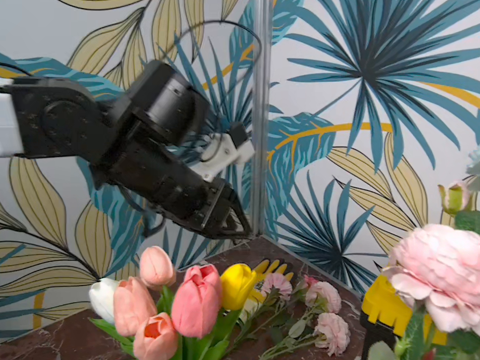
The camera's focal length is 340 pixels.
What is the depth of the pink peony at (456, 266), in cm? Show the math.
Real size ≈ 5.7 cm
Opposite edges: (441, 330), (466, 230)
Apparent size = √((466 - 441)² + (330 - 230)²) = 103 px
Depth = focal length × real size / apparent size = 340 × 5.7 / 103 = 18.8 cm
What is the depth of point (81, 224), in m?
0.732
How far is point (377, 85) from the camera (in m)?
0.715
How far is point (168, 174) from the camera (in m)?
0.384
